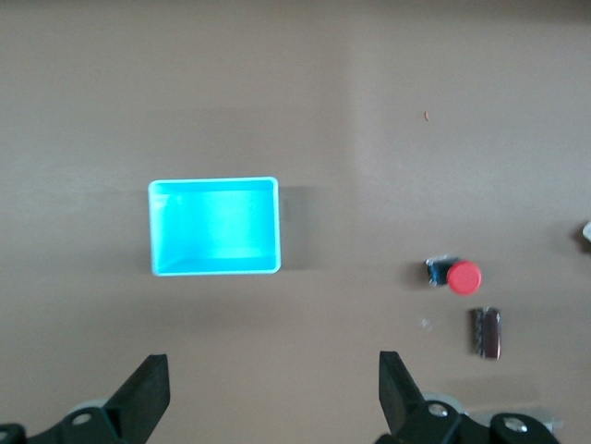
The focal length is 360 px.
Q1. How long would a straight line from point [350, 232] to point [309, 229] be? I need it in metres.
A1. Around 0.054 m, point to point.

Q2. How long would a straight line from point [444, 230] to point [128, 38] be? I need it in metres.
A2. Around 0.488 m, point to point.

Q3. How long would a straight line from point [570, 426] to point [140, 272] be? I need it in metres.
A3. Around 0.622 m, point to point.

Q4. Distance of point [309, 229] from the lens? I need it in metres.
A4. Around 0.477 m.

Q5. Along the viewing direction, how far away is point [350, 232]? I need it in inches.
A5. It's roughly 18.8 in from the lens.

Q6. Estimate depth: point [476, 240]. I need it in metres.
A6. Roughly 0.479 m.

